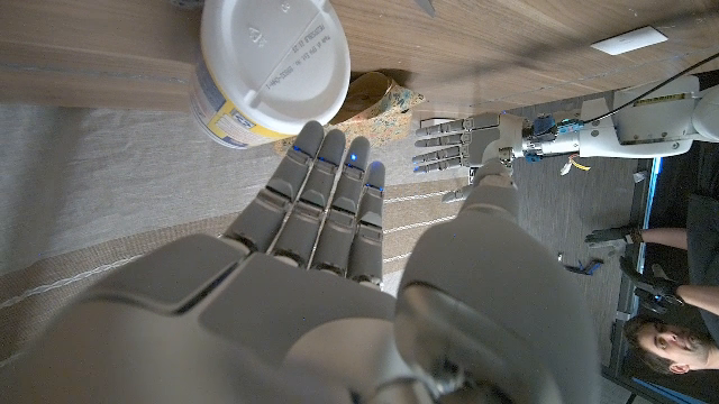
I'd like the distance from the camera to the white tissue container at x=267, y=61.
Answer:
Depth: 17.3 centimeters.
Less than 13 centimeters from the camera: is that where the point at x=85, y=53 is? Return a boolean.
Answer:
false
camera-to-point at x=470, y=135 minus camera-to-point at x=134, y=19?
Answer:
It's 23.2 centimeters farther away.
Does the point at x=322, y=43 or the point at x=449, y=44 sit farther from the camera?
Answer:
The point at x=449, y=44, I'd say.
